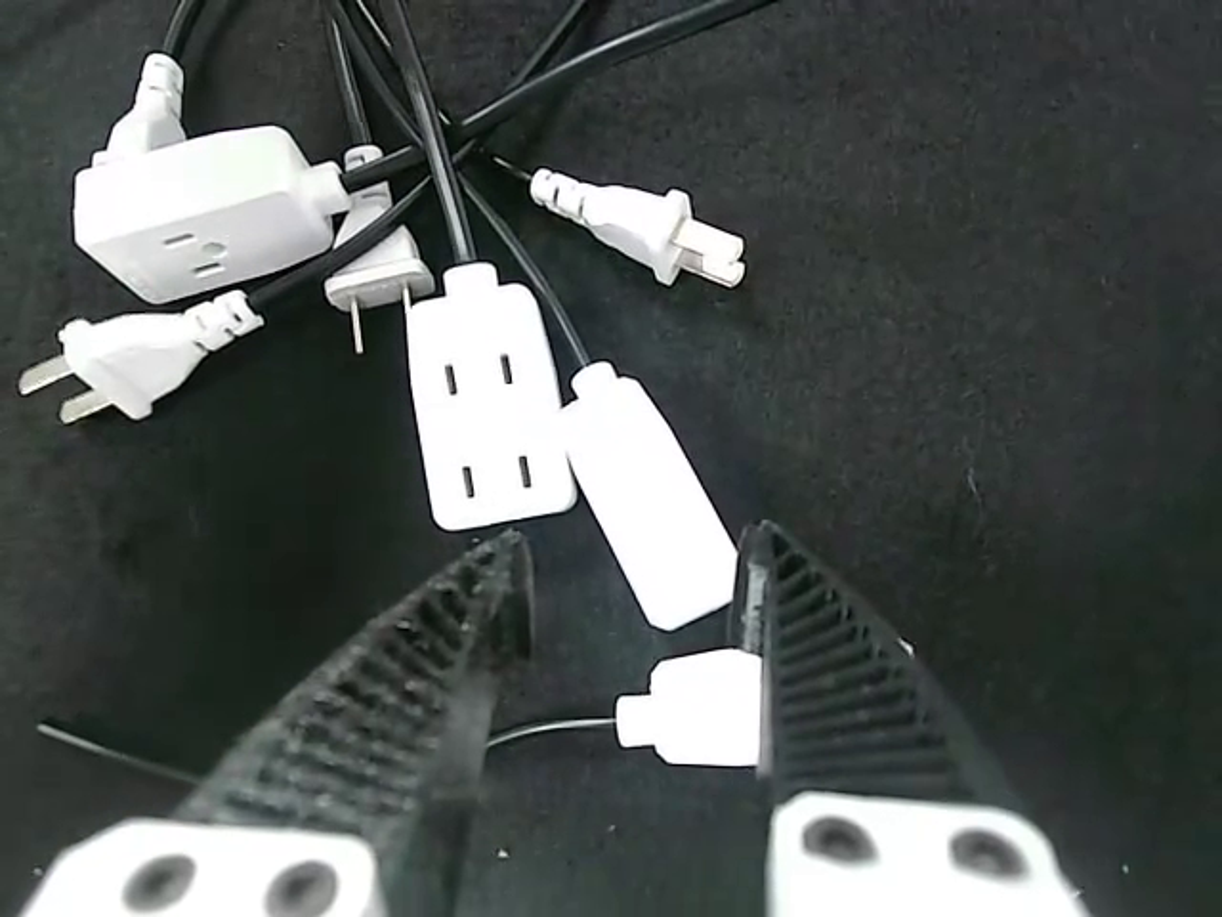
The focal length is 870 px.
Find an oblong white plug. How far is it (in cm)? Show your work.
Pixel: (650, 497)
Edge pixels: (584, 371), (705, 613)
Span in the image = sqrt((705 - 584)^2 + (613 - 371)^2) = 271 px
True span ≈ 5.5 cm
Distance = focal length * true span / span in the image = 870 * 5.5 / 271 = 17.7 cm
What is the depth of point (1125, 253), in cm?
19.4
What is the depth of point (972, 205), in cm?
19.9
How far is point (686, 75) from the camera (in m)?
0.211
